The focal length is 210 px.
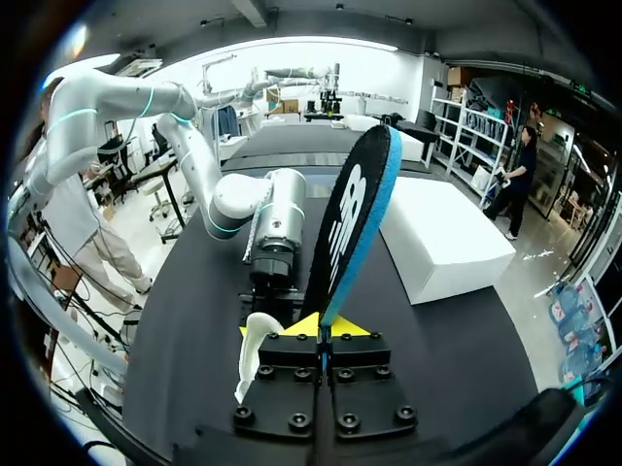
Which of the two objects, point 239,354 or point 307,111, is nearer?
point 239,354

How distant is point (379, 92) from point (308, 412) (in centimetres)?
468.0

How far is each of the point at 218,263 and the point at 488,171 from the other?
3.687 m

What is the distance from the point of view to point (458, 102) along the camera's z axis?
2749mm

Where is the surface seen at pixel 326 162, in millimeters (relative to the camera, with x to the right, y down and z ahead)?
(2, -429, 1092)

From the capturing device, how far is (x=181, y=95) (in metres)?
0.330

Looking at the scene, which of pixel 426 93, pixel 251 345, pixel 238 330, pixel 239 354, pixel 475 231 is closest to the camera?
pixel 251 345

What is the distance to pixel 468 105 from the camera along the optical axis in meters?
2.329

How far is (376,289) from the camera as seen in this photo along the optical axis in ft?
1.499

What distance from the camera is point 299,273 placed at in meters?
0.487

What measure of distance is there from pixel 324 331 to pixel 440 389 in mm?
369

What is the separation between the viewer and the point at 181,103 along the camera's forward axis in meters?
0.348

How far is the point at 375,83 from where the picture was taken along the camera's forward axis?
3.240 m

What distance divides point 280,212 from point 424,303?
0.383 meters

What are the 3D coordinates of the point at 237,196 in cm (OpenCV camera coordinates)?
(-17.2, -8.3, 36.7)

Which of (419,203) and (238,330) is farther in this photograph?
(419,203)

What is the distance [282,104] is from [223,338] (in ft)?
14.036

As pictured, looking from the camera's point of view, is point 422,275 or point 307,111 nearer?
point 422,275

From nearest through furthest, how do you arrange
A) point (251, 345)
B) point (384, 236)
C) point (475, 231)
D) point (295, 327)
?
point (295, 327) < point (251, 345) < point (475, 231) < point (384, 236)

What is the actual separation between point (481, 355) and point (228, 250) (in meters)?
0.709

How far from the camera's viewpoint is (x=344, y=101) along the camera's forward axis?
10.492 feet

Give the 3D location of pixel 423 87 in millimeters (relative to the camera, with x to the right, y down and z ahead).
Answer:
(2170, -3370, 3230)

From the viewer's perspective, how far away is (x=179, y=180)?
277.4 centimetres
